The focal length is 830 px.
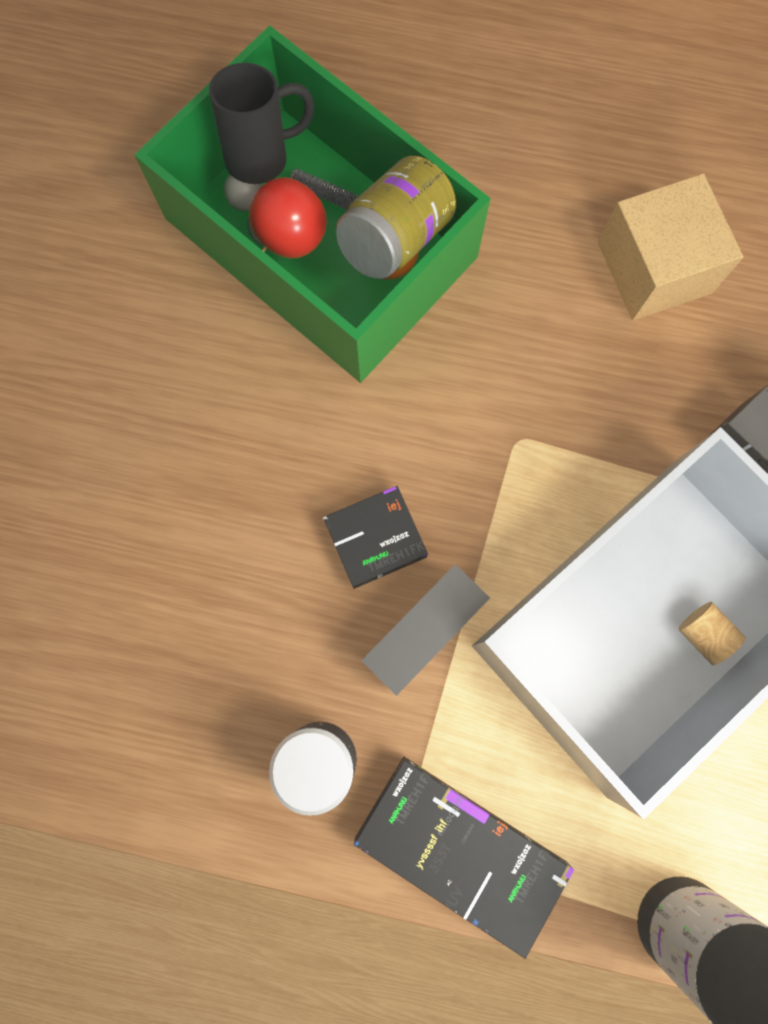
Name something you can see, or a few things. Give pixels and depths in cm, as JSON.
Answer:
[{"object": "can", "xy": [313, 768], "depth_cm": 72.8}, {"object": "cylinder", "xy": [712, 633], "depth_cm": 81.2}]

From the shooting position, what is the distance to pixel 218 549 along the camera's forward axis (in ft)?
2.876

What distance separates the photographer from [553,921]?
806 mm

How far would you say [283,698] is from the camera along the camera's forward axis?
2.779 ft

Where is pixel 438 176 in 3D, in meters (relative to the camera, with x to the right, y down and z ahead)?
(0.053, -0.328, 0.808)

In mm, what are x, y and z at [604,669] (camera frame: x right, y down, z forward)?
(226, 161, 847)

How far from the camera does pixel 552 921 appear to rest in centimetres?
80.6

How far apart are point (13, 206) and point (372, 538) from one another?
0.572m

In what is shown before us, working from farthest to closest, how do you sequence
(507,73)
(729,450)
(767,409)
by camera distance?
(507,73), (767,409), (729,450)

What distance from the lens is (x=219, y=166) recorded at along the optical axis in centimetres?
94.7

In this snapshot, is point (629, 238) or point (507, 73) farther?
point (507, 73)

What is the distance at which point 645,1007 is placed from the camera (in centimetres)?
160.8

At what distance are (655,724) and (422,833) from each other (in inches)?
10.23

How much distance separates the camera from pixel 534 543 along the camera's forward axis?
34.46 inches

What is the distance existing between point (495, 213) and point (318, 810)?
0.671m

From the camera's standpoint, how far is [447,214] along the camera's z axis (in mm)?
827

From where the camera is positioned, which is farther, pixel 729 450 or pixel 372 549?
pixel 372 549

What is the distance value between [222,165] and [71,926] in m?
1.465
